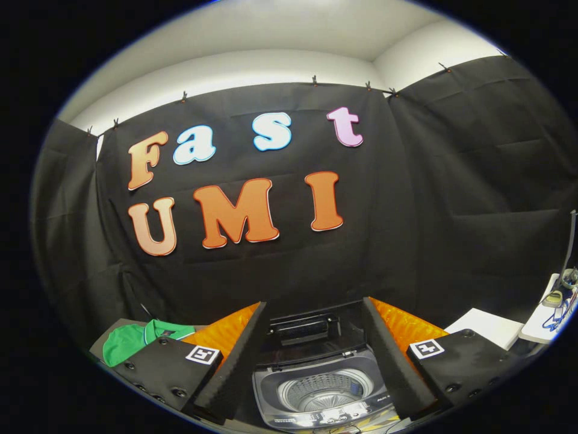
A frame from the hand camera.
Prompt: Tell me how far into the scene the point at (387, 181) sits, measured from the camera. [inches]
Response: About 41.0 inches from the camera.

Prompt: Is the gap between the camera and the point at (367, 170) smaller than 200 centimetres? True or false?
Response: True.

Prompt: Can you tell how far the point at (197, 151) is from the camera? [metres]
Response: The point at (197, 151) sits about 0.861 metres away.

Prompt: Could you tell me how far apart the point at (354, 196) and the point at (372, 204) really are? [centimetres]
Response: Close to 12.2 centimetres.

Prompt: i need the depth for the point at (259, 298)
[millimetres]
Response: Maybe 901 millimetres.

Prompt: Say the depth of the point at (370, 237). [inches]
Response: The camera is 38.6 inches from the point at (370, 237).

